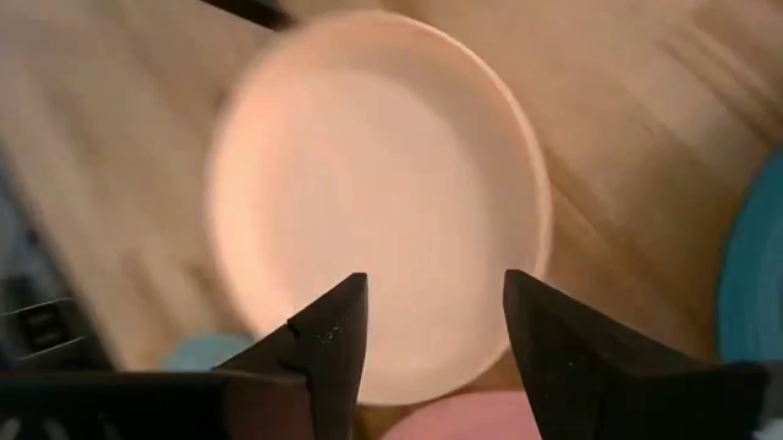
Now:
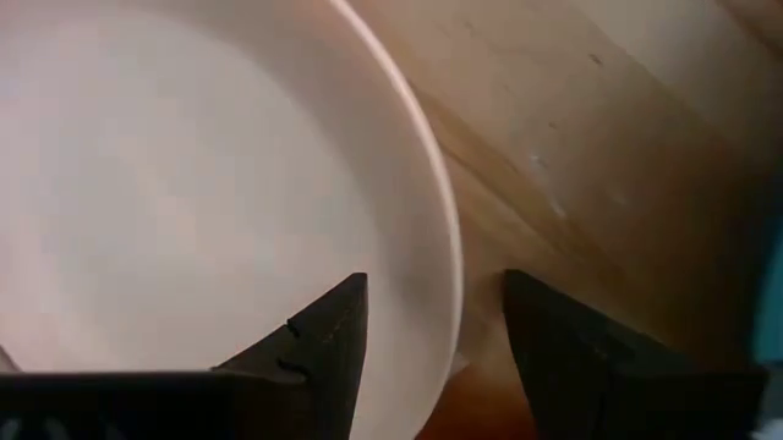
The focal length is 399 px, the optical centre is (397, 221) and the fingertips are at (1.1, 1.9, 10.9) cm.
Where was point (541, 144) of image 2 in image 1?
[610, 175]
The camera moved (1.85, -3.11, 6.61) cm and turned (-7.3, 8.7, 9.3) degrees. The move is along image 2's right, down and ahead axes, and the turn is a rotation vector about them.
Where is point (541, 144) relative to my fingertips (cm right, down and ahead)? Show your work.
Same point in image 1: (610, 175)
Lens distortion: small
Corrected for the turn = (610, 175) rotated by (7.3, -8.7, -9.3) degrees = (529, 99)
Disparity in y = 99 − 144 = -45 px
Pixels from centre = 99 − 221 = -122 px
Depth = (focal length × move down − pixels from centre × move ahead) ÷ disparity = (399 × (-3.11) − (-122) × 6.61) ÷ (-45) = (-1240.89 − (-806.42)) ÷ (-45) = -434.47 ÷ (-45) = 9.7 cm
Right of the camera = (x − centre x) × depth ÷ focal length = (541 − 397) × 9.7 ÷ 399 = 3.5 cm
Down from the camera = (y − centre y) × depth ÷ focal length = (144 − 221) × 9.7 ÷ 399 = -1.9 cm
Offset = (right, down, depth) − fingertips = (3.5, -1.9, 9.7) − (1.1, 1.9, 10.9) = (2.4, -3.8, -1.2) cm
Is that point where the fingertips would close? no
